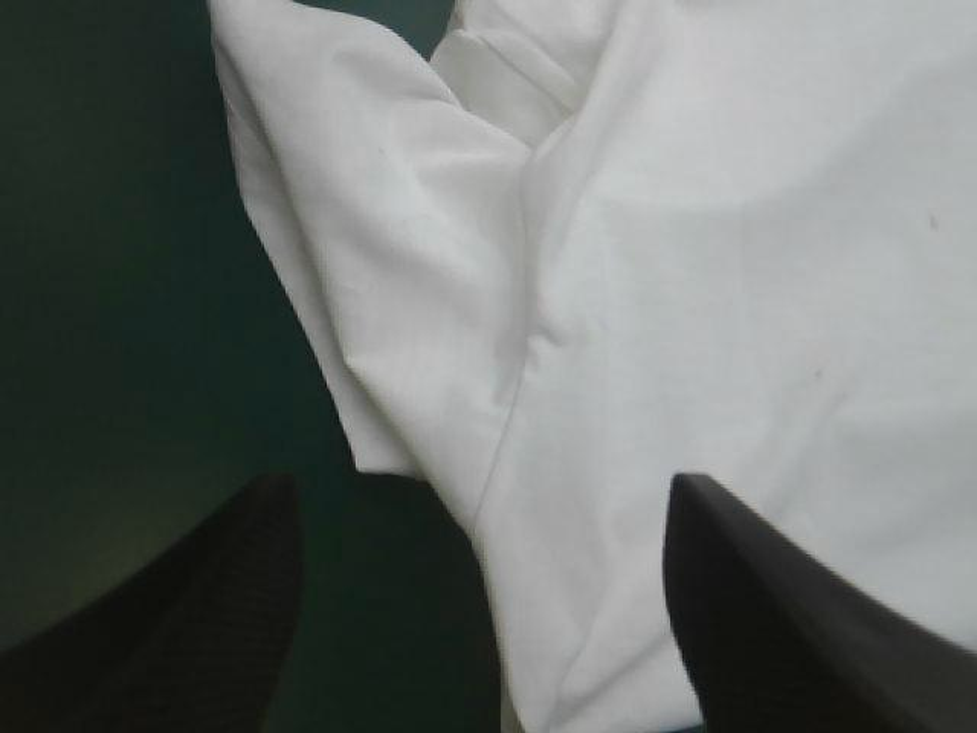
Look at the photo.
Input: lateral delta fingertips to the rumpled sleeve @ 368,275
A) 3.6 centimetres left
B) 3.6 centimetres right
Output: A)
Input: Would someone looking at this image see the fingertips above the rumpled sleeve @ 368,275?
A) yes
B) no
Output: B)
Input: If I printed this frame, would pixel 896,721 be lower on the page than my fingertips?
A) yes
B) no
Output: A)
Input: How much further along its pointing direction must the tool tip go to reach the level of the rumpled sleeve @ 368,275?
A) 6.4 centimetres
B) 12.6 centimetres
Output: B)
